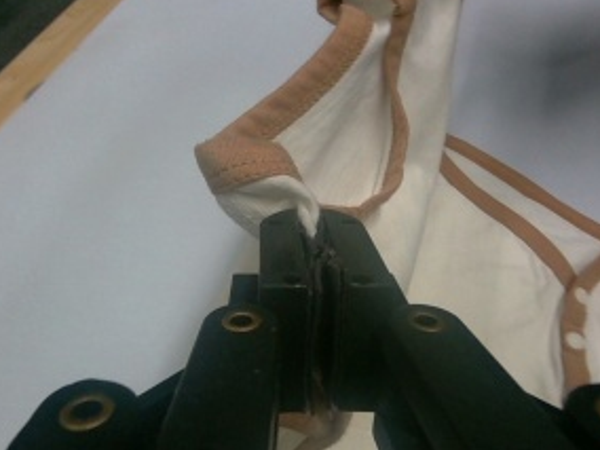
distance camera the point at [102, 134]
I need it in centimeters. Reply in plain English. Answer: The point at [102, 134] has a depth from the camera of 37 centimeters.
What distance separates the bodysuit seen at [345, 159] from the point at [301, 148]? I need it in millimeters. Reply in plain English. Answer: Taking depth into account, the bodysuit seen at [345, 159] and the point at [301, 148] are 23 millimeters apart.
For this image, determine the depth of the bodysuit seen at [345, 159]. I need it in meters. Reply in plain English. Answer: The bodysuit seen at [345, 159] is at a depth of 0.15 meters.
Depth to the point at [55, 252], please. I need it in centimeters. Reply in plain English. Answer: The distance between the lens and the point at [55, 252] is 30 centimeters.
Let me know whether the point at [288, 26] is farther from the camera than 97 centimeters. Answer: No.
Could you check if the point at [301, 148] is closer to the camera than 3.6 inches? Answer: No.
